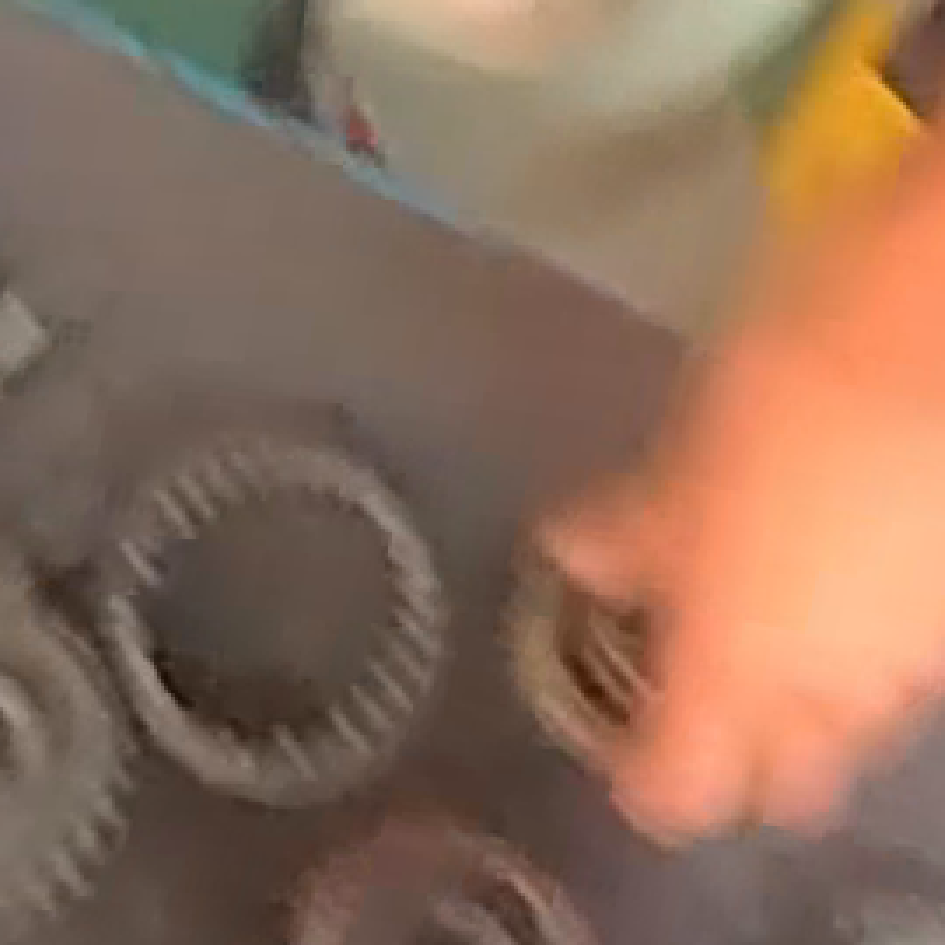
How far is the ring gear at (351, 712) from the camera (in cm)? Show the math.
Edges: (269, 433), (269, 806)
True size ≈ 9.2 cm
Size in pixels = 806 − 433 = 373 px
Focal length ≈ 2330 px
Distance from the camera = focal length × true size / size in pixels = 2330 × 9.2 / 373 = 57.5 cm
